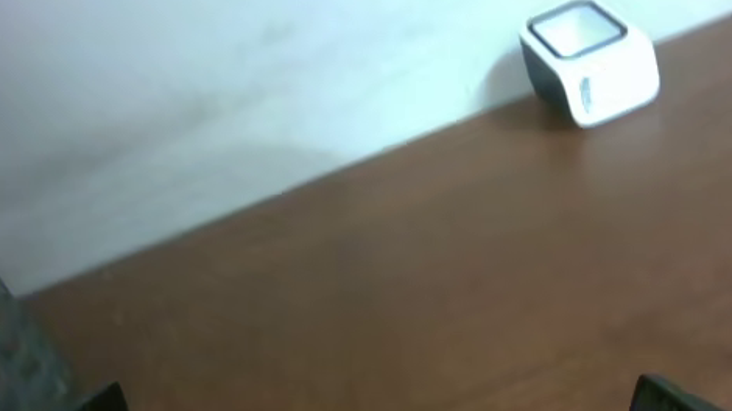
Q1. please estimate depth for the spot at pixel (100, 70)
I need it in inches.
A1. approx. 22.6 in

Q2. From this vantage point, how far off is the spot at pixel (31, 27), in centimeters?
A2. approx. 55.2 cm

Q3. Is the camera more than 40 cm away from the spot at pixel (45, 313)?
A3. yes

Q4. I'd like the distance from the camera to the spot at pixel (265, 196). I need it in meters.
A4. approx. 0.649 m

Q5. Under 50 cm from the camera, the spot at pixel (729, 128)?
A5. yes

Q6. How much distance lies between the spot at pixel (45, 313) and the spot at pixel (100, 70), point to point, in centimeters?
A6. approx. 28.9 cm

